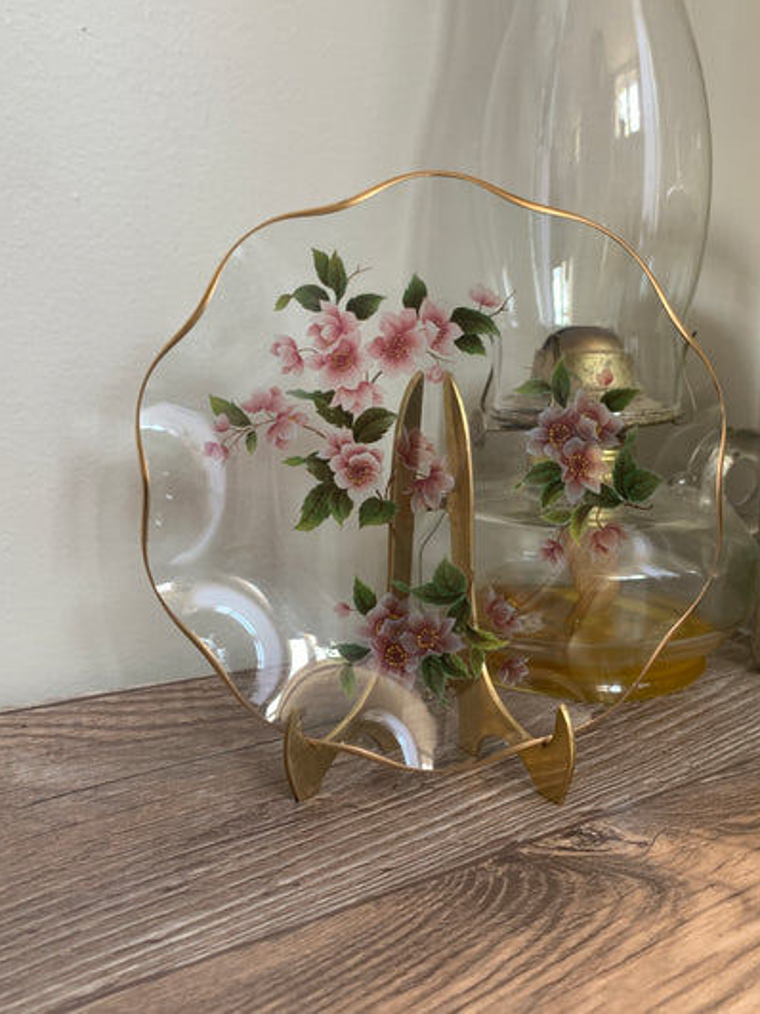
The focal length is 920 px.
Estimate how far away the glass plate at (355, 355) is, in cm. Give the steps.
Opposite edges: (430, 171), (430, 768)
Real size ≈ 28.3 cm
Size in pixels = 768 − 171 = 597 px
Depth = focal length × real size / size in pixels = 920 × 28.3 / 597 = 43.6 cm
